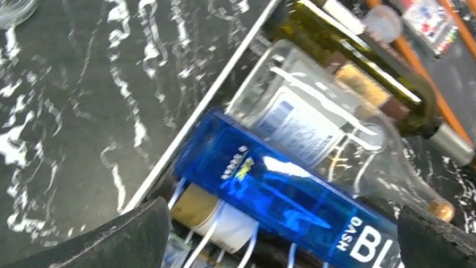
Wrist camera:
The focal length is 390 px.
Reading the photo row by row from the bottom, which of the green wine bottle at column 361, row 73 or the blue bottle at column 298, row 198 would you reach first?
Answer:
the blue bottle
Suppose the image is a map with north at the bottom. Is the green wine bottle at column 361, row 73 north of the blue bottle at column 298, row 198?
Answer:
no
